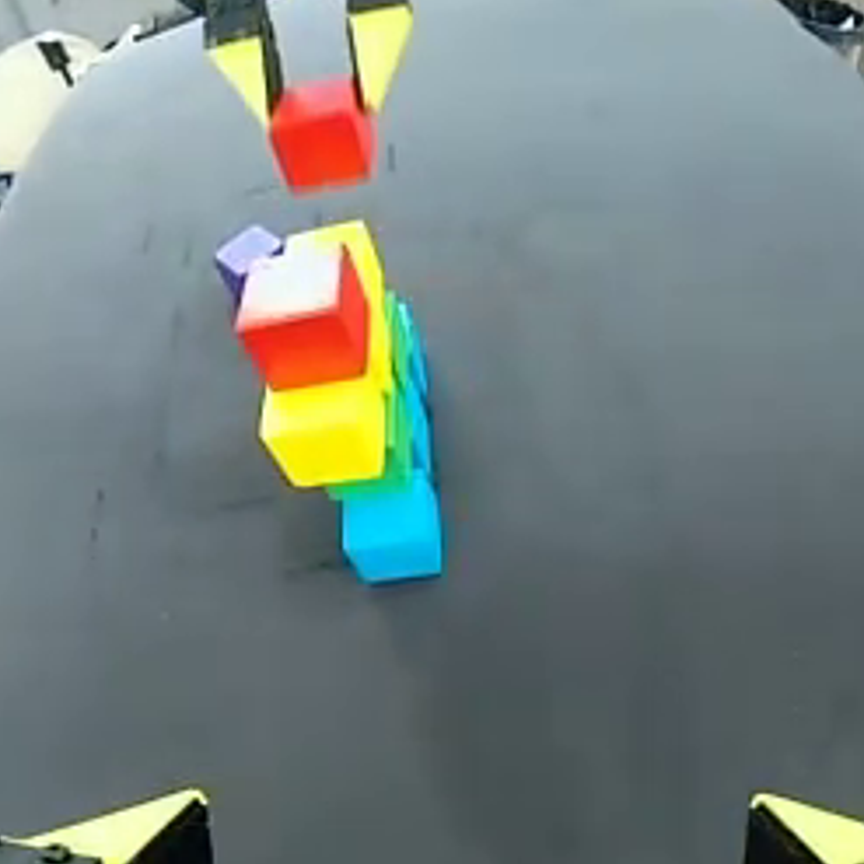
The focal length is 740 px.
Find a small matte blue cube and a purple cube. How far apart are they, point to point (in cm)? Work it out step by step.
Small matte blue cube: pixel (390, 529), depth ≈ 25.6 cm
Purple cube: pixel (250, 243), depth ≈ 34.4 cm
Offset across the image ≈ 17.1 cm
Depth offset = 34.4 - 25.6 = 8.8 cm
Straight-line distance = sqrt(offset across the image^2 + depth offset^2) = sqrt(17.1^2 + 8.8^2) = 19.2 cm
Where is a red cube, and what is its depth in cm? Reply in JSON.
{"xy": [320, 127], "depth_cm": 21.9}
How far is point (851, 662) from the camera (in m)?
0.239
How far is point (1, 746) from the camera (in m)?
0.269
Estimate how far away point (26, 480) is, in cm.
33.6
